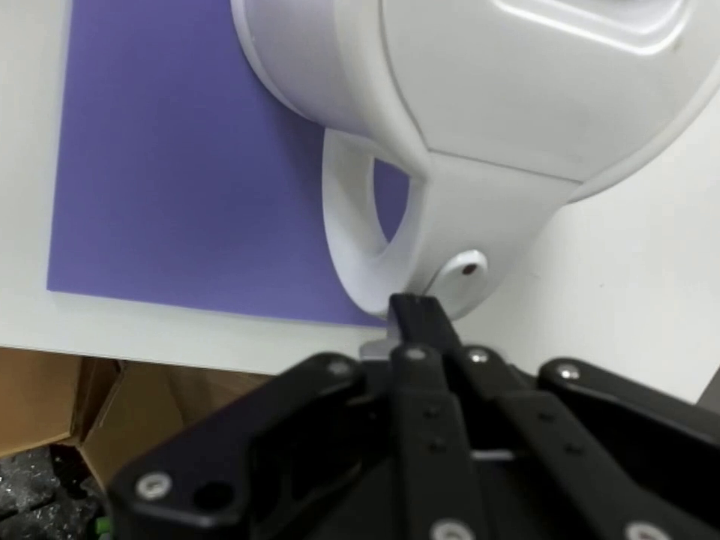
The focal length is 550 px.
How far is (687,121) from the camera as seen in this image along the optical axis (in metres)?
0.166

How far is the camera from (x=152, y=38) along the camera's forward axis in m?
0.269

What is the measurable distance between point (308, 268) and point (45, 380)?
525mm

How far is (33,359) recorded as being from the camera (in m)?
0.722

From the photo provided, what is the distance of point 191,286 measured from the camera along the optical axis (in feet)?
1.083

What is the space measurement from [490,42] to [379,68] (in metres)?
0.026

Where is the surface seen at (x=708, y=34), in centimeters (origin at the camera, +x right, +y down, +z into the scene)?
(9.1, -6.2, 15.3)

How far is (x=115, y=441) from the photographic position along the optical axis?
0.705 metres

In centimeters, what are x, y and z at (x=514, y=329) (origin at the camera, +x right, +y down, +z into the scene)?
(11.5, 4.5, 42.3)

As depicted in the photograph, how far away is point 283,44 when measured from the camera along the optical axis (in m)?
0.207

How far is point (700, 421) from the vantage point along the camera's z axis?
0.358ft

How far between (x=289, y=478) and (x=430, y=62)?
9.7 centimetres

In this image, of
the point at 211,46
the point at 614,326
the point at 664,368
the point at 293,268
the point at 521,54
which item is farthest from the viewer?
the point at 664,368

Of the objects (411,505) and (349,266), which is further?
(349,266)

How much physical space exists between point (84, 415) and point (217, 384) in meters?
0.568

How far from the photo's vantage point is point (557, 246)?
15.89 inches

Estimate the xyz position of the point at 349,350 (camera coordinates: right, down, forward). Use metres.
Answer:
(-0.008, 0.057, 0.388)

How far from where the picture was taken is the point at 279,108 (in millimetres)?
304

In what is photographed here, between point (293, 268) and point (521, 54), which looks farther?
point (293, 268)

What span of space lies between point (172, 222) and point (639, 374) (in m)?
0.400

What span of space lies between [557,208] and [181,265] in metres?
0.229

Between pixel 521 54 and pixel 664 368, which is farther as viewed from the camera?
pixel 664 368

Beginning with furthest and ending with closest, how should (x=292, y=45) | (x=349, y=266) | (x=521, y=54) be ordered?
(x=349, y=266) → (x=292, y=45) → (x=521, y=54)
